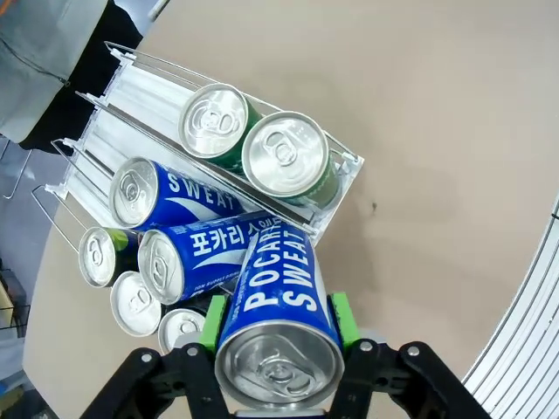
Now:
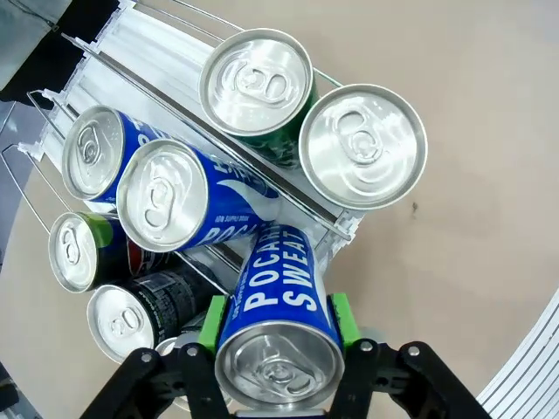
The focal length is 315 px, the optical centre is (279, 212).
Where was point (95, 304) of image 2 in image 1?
[117, 290]
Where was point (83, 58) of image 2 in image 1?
[95, 110]
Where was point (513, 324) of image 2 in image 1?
[486, 300]
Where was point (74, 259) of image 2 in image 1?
[98, 262]
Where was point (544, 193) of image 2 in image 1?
[498, 176]
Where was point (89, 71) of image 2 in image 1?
[101, 121]
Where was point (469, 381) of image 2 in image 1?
[452, 359]
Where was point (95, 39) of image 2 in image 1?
[103, 94]
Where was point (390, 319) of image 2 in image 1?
[365, 303]
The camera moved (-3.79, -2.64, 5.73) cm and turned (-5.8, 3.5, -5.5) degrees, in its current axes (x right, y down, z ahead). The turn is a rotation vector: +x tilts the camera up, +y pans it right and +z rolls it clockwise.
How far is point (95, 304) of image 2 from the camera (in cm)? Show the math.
Same point in image 1: (117, 290)
Lens distortion: too large to triangulate
Depth ≈ 16.6 cm
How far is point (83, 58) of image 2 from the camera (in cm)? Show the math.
Same point in image 1: (95, 110)
Lens distortion: too large to triangulate
Depth ≈ 30.7 cm
